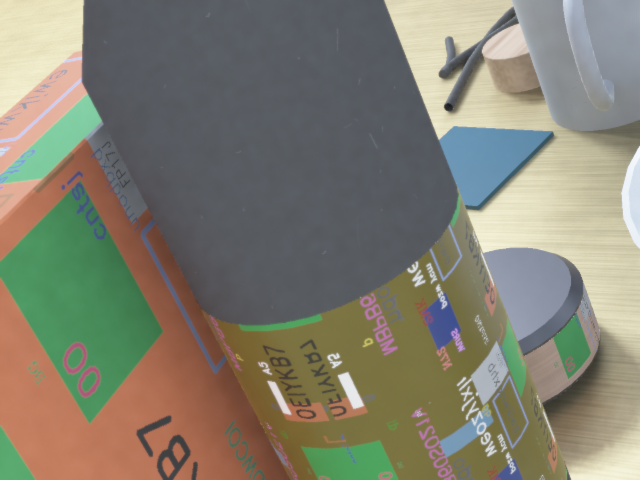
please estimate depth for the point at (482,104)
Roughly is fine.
0.81 metres

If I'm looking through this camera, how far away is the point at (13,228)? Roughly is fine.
0.36 metres

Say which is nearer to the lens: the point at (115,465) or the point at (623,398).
the point at (115,465)

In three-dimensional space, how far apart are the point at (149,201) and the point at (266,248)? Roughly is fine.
0.04 metres

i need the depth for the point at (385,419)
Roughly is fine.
0.39 metres

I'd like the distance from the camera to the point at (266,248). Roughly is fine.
0.36 metres

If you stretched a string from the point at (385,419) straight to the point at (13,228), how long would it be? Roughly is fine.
0.12 metres

